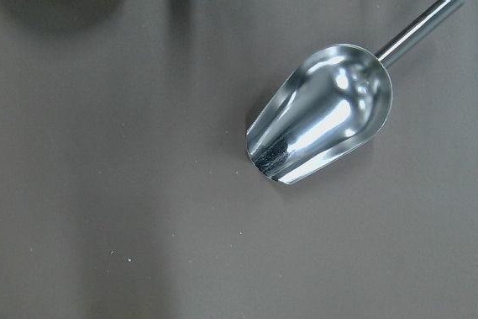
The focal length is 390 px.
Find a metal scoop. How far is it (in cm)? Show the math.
Position in the image: (318, 114)
Edge pixels: (324, 48), (389, 113)
Size in pixels = √((389 − 324)² + (113 − 48)²) = 92 px
Physical size ≈ 8.6 cm
Depth = focal length × physical size / size in pixels = 390 × 8.6 / 92 = 36.5 cm
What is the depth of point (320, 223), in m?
0.41
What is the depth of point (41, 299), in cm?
40.1
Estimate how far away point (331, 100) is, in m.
0.38
